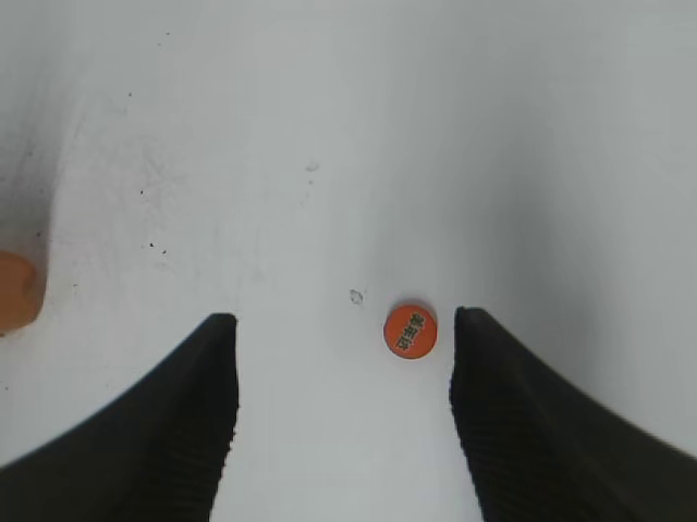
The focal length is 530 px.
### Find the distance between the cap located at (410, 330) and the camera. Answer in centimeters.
Approx. 28.5 cm.

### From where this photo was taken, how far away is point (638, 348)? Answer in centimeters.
Approx. 27.8 cm.

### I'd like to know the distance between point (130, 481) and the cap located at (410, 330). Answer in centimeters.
Approx. 22.9 cm.

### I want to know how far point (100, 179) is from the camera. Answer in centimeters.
Approx. 33.9 cm.

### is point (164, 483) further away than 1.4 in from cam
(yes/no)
Yes.

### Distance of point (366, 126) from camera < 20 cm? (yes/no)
No.

